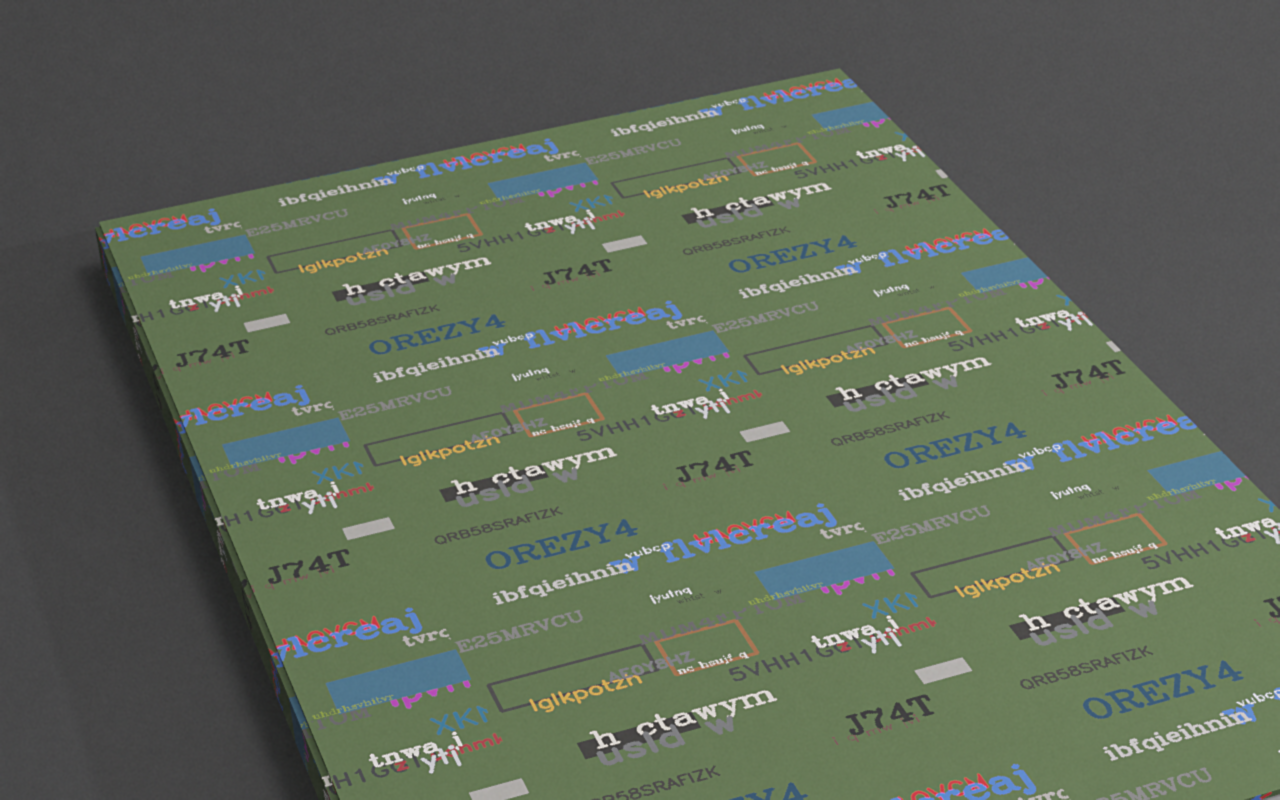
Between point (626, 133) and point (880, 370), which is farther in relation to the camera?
point (626, 133)

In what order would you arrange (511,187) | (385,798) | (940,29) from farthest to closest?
(940,29) → (511,187) → (385,798)

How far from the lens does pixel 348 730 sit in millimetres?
394

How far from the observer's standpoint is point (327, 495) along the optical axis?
444mm

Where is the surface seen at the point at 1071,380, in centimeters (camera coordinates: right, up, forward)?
(7.4, 0.3, 46.3)

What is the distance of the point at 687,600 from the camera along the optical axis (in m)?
0.42

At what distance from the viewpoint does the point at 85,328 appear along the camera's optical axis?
1.671ft

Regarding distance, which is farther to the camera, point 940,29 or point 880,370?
point 940,29

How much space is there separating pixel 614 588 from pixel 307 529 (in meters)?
0.05

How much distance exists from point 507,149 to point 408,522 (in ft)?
0.42

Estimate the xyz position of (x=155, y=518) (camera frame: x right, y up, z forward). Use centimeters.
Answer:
(-8.2, -2.0, 45.7)

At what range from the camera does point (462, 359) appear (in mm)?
477

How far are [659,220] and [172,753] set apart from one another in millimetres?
158

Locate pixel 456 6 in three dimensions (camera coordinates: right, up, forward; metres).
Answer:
(-0.042, 0.090, 0.622)

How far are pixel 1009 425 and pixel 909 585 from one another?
4.7cm

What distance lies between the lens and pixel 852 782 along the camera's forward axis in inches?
14.94

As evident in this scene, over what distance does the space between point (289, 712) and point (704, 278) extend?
131 mm

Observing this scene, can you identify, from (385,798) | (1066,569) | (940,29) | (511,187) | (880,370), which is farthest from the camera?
(940,29)

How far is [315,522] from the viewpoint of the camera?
0.44 metres

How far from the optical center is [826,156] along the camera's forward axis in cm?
53.3

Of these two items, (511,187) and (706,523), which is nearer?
(706,523)

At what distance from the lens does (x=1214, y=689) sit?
1.290 ft

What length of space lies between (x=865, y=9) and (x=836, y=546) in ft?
0.71
